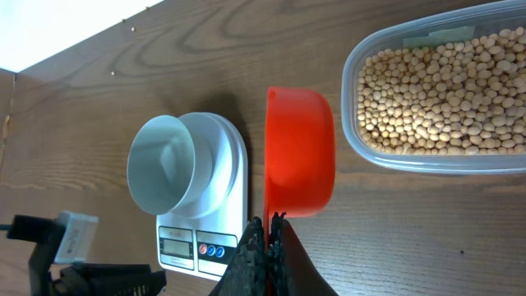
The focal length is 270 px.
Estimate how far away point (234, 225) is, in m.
0.327
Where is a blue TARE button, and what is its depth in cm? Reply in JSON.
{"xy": [210, 253], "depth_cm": 34.4}
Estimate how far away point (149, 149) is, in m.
0.360
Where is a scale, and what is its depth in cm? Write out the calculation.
Pixel: (201, 228)
Edges: (190, 274), (224, 118)
Size in pixels = √((224 - 190)² + (274 - 118)²) = 160 px
True size ≈ 21.6 cm
Depth = focal length × true size / size in pixels = 270 × 21.6 / 160 = 36.5 cm
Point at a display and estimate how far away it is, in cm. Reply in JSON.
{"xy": [177, 247], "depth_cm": 37.2}
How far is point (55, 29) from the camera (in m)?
0.591
